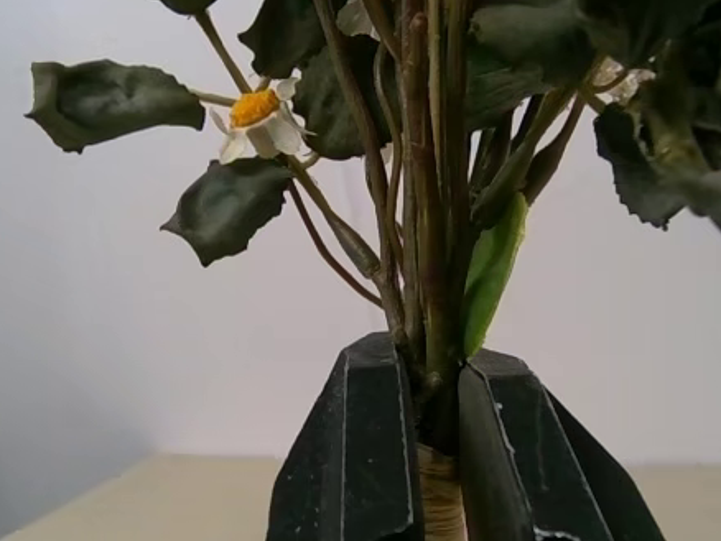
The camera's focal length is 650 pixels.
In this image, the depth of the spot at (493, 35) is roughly 8.7 cm.
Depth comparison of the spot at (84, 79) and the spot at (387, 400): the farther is the spot at (84, 79).
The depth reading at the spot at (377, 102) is 9.8 cm.
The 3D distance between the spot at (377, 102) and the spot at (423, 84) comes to 1.1 cm.
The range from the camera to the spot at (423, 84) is 8.9 cm.
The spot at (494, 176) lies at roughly 9.6 cm from the camera.
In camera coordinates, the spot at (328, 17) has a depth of 9.8 cm.
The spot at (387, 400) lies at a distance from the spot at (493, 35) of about 5.0 cm.
